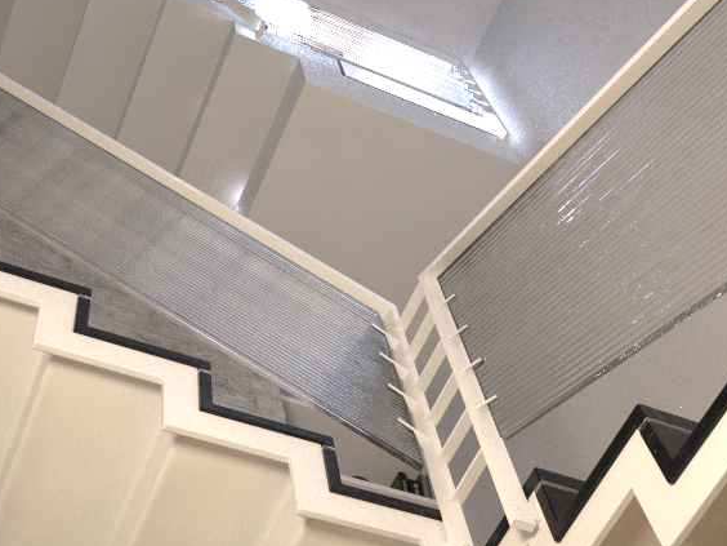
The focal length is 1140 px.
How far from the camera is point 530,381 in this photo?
2.35 metres

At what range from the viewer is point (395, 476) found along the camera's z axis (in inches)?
196

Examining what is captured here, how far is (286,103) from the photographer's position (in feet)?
16.2

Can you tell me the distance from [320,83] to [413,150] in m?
0.50

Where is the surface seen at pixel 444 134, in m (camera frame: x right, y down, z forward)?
(0.35, -0.59, 4.94)

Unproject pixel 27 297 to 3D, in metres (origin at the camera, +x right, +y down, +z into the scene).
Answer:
(-0.76, 0.06, 2.60)

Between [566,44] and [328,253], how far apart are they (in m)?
1.38

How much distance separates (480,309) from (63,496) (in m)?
1.10

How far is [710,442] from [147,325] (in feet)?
9.54

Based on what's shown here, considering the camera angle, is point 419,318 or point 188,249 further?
point 419,318

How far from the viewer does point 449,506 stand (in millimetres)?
2502

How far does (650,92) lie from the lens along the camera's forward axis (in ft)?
7.45

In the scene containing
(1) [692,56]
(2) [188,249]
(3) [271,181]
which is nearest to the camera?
(1) [692,56]

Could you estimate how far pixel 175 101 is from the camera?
5.17 m

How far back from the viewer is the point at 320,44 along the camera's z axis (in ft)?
16.8

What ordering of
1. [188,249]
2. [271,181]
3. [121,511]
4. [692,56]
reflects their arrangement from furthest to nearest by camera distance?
[271,181]
[188,249]
[121,511]
[692,56]

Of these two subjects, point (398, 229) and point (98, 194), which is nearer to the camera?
point (98, 194)

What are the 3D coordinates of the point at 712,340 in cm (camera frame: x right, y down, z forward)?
(104, 20, 340)

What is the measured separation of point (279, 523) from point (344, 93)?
2.59 meters

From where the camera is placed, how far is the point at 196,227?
125 inches

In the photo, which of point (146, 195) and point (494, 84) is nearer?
point (146, 195)

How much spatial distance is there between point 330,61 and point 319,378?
269cm

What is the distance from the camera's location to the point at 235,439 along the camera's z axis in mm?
2464
